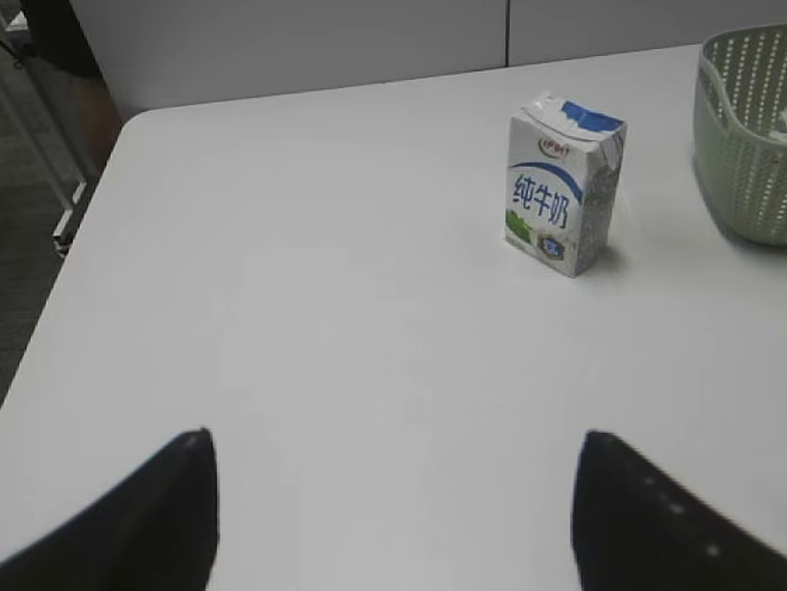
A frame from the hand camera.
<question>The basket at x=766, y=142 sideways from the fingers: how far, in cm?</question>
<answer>23.1 cm right</answer>
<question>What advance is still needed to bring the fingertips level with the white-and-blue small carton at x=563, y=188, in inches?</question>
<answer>13.1 in</answer>
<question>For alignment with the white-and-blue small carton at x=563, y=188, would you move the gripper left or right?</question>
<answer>right</answer>
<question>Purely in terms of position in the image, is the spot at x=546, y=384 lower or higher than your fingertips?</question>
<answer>higher</answer>
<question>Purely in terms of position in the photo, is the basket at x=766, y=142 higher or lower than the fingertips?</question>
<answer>higher</answer>
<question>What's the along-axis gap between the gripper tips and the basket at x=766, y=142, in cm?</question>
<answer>33.1 cm</answer>
